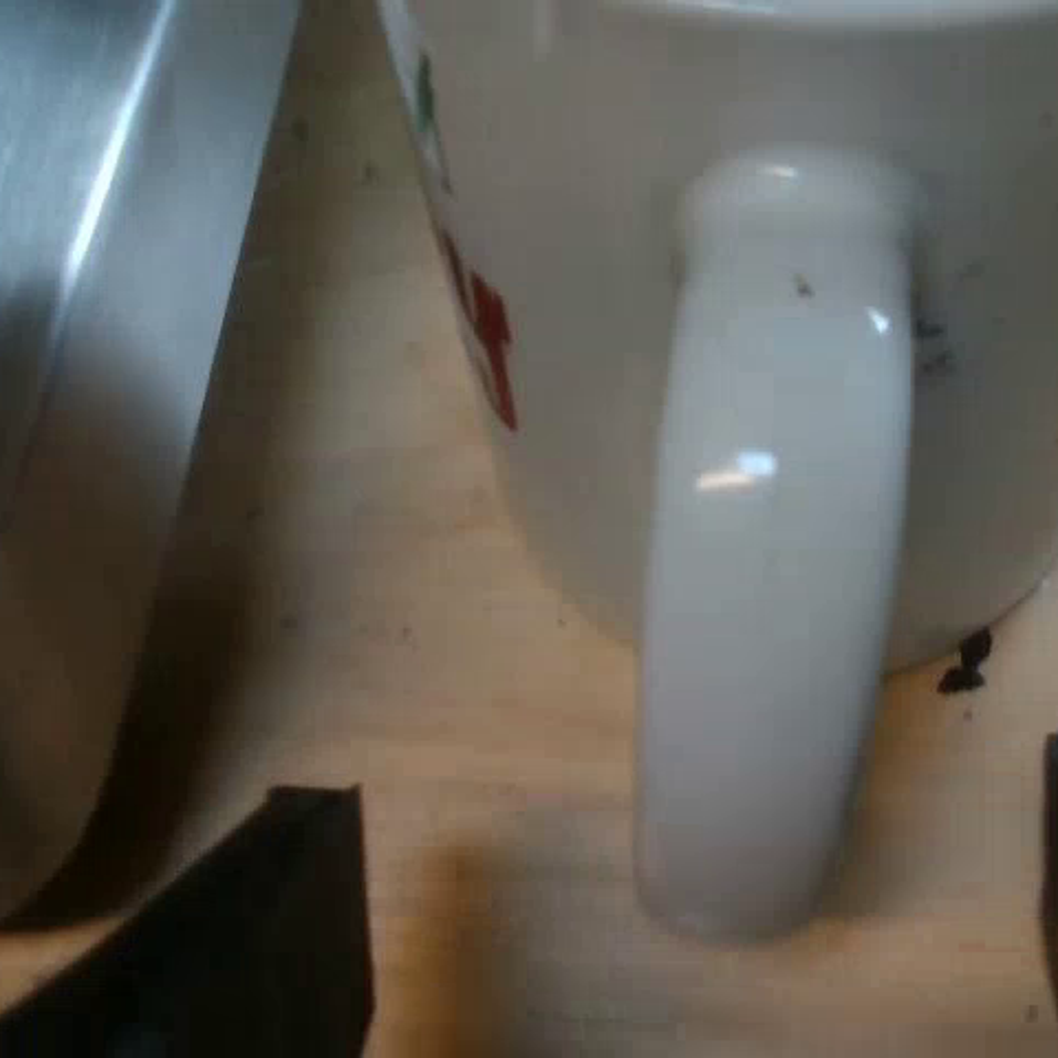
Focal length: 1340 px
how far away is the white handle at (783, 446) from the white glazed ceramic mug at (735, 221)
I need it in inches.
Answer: Roughly 0.8 inches in a straight line.
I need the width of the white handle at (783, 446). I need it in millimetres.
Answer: That'd be about 16 millimetres.
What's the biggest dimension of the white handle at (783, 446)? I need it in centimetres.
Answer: Estimated 6.0 centimetres.
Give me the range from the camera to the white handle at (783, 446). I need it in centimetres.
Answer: Roughly 8.7 centimetres.
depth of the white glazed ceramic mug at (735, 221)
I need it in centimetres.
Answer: 9.7 centimetres or so.
